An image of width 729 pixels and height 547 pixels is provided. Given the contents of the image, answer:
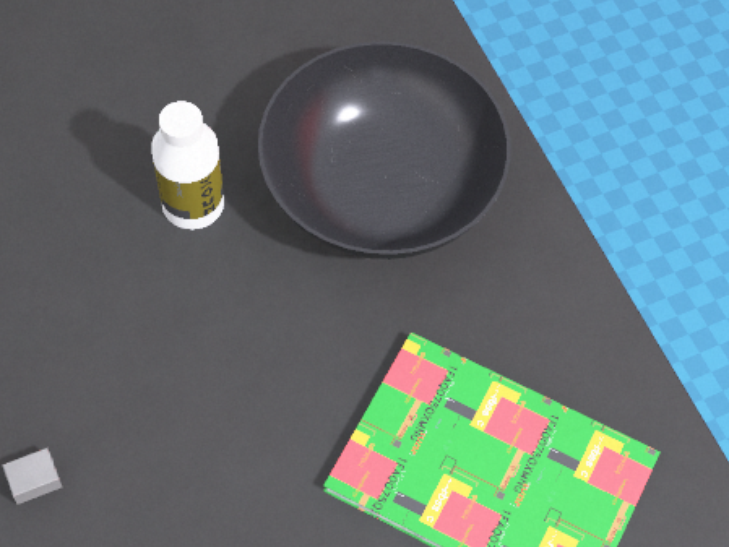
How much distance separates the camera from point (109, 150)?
3.698 feet

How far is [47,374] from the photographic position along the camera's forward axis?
3.398ft

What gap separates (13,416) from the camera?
1019mm

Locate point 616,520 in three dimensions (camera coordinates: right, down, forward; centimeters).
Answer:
(17.2, 16.8, 98.4)

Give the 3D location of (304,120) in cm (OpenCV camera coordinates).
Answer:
(-4.6, -11.8, 111.7)

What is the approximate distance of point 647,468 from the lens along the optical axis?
39.45 inches

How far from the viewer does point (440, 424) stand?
101.3 centimetres

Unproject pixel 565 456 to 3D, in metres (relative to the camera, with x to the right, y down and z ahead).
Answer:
(0.140, 0.128, 1.004)

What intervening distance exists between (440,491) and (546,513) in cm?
7.3

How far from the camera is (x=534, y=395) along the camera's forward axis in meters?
1.03

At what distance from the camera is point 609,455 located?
1006 millimetres

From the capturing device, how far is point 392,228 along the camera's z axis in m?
1.10

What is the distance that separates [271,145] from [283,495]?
26.6 cm

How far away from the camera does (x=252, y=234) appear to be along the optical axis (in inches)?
43.11

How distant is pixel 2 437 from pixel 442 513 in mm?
313
